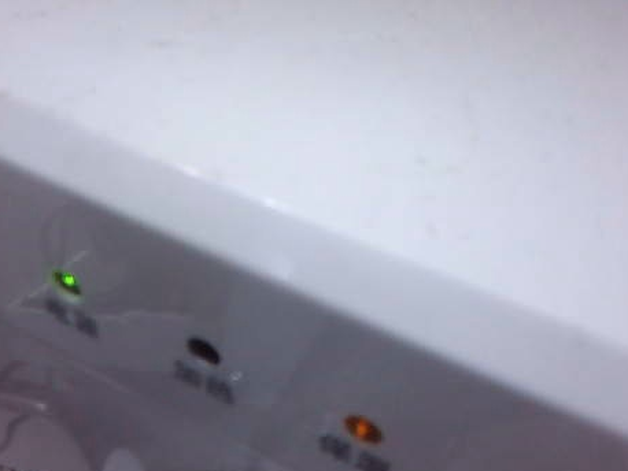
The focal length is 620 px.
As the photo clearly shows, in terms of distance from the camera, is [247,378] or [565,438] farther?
[247,378]

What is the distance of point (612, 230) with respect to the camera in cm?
7.3

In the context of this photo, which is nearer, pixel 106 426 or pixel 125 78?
pixel 125 78

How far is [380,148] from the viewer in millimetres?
82

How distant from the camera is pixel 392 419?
75 mm

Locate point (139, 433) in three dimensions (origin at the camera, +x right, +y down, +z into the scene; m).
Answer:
(-0.031, 0.035, 0.110)

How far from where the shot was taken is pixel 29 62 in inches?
3.57

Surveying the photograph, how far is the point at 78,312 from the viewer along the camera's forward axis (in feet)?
0.316

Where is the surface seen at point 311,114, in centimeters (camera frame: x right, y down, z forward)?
(0.0, -1.7, 8.6)

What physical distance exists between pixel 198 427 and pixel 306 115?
0.052 m

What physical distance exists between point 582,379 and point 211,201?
0.044 meters

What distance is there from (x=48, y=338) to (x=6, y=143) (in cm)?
3.8

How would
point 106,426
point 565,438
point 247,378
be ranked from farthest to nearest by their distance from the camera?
point 106,426, point 247,378, point 565,438

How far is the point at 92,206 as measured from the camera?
7.9 cm

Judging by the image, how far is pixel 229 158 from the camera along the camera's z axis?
0.078 meters

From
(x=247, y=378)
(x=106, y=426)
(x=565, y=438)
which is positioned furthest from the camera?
(x=106, y=426)

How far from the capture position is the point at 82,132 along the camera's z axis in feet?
0.266

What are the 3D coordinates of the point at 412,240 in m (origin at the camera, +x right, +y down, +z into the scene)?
(0.011, 0.001, 0.070)

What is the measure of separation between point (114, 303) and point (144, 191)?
22 millimetres

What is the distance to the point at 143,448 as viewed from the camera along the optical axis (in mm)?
113

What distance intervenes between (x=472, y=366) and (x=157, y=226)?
0.131ft

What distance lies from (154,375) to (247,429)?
0.017m

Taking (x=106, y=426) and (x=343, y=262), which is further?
(x=106, y=426)
